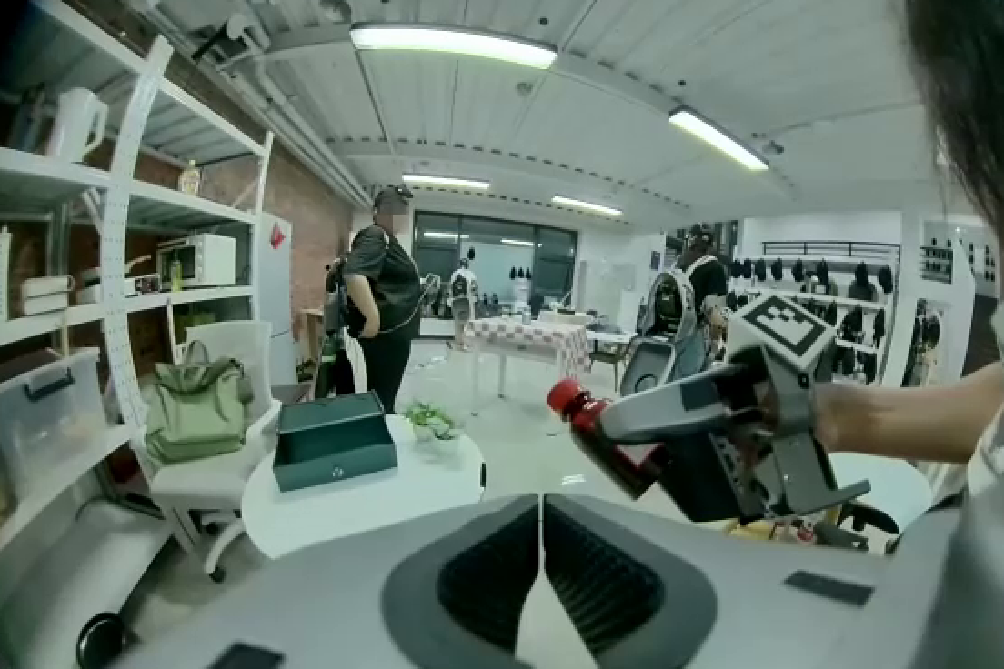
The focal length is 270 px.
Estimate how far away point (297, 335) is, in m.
2.60
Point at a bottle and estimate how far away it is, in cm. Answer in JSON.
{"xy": [635, 468], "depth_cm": 16.5}
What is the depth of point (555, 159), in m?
3.14
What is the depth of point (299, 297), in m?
2.60
